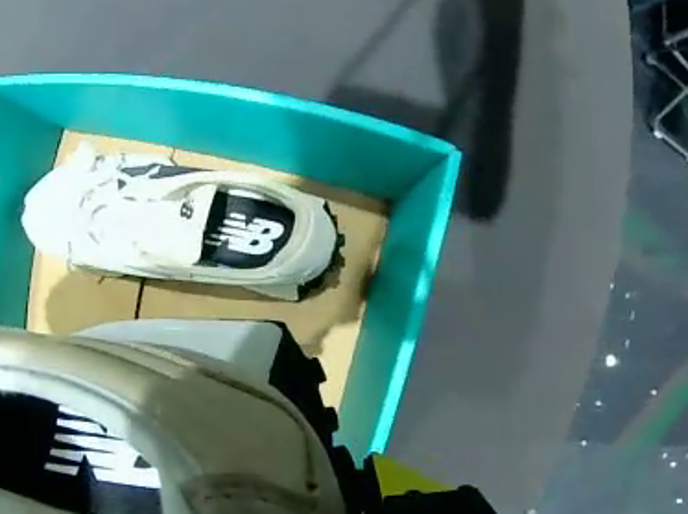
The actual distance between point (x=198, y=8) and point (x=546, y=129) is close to 40.4 centimeters.
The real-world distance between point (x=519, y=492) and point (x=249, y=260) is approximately 41.1 centimeters.
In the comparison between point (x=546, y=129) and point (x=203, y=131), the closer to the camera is point (x=203, y=131).
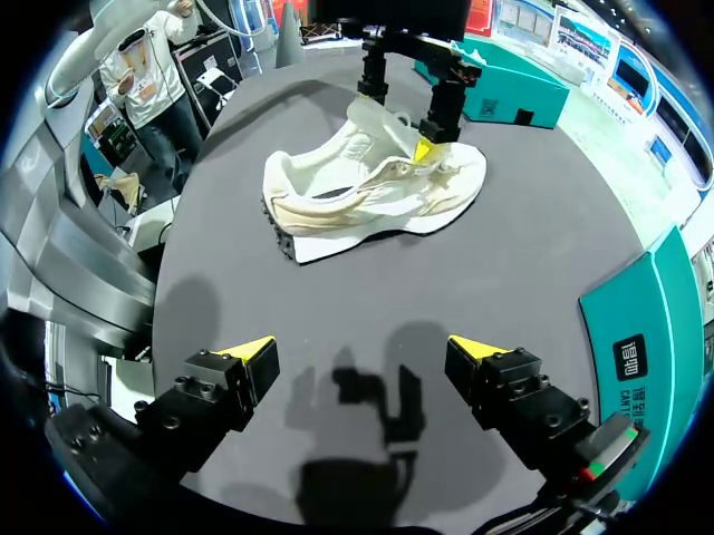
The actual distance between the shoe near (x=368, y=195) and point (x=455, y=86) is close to 12.4 centimeters.
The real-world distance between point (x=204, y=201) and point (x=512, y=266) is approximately 49.1 centimeters.
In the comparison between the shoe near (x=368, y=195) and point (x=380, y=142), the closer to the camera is the shoe near (x=368, y=195).
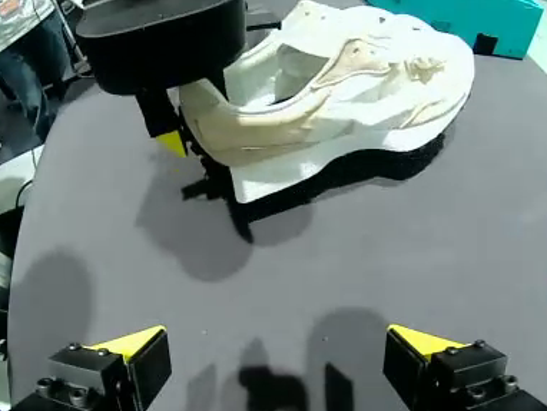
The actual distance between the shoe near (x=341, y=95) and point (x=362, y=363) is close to 20.5 centimeters.
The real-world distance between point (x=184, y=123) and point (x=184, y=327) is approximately 16.3 centimeters.
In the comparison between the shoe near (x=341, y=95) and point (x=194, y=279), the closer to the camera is the shoe near (x=341, y=95).
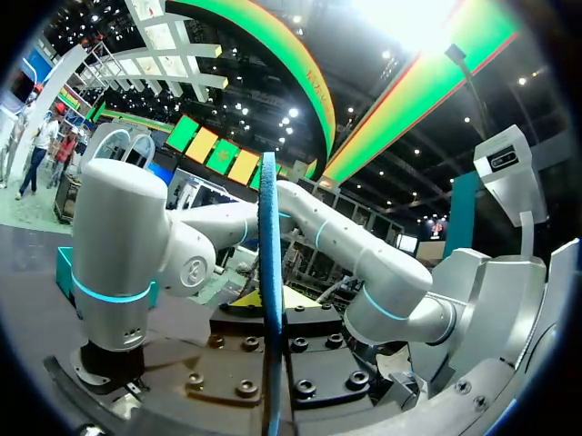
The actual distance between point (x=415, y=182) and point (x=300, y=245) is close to 602.0 centimeters.
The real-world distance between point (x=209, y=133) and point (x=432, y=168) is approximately 833.8 centimeters.
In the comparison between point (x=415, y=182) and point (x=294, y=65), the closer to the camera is point (x=294, y=65).
